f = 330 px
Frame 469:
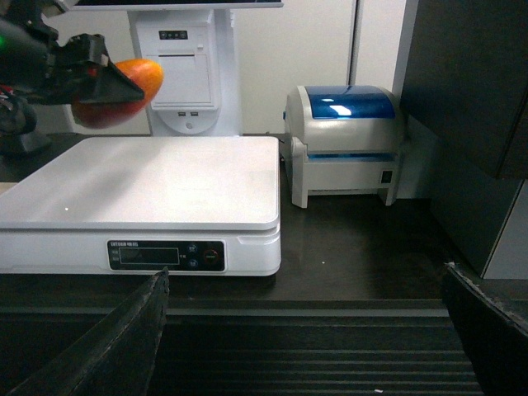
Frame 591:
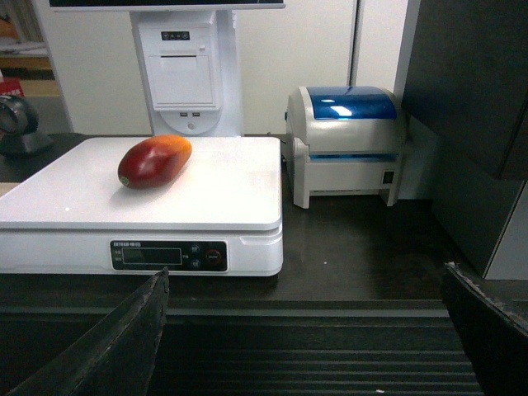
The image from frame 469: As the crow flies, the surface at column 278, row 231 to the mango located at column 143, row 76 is 223 mm.
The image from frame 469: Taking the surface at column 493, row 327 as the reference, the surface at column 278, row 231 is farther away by 306 mm.
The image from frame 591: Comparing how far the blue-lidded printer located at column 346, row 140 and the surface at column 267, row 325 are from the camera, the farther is the blue-lidded printer located at column 346, row 140.
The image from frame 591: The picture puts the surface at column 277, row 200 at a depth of 404 mm.
